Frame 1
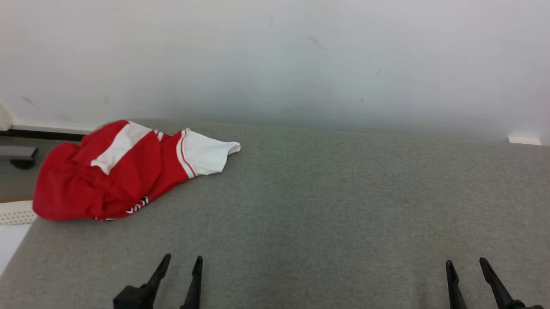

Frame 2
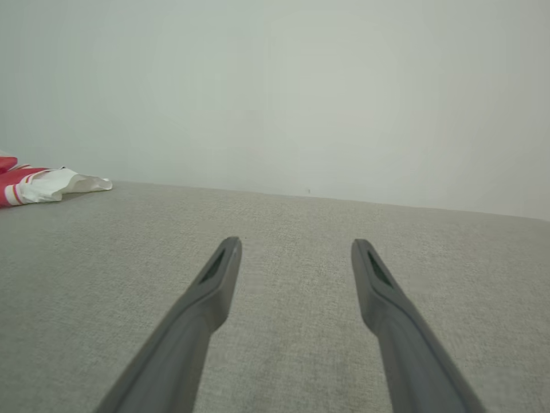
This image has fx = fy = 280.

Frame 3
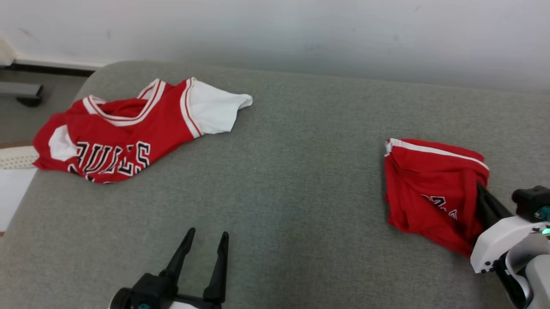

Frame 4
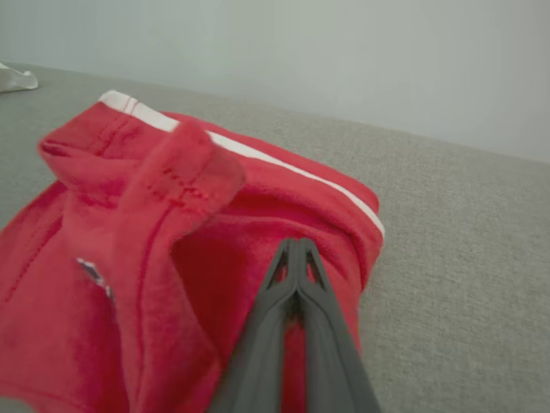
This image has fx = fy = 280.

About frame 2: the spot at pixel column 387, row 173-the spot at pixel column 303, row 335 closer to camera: The spot at pixel column 303, row 335.
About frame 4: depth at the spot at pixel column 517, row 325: 12.7 cm.
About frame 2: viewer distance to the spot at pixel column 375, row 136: 58.9 cm.
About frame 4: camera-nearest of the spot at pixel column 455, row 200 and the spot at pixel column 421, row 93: The spot at pixel column 455, row 200.
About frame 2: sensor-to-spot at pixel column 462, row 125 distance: 53.1 cm.
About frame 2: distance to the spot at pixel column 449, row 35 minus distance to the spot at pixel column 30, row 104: -33.2 cm.
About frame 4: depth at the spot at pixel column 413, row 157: 22.8 cm.
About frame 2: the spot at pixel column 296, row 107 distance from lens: 60.8 cm.
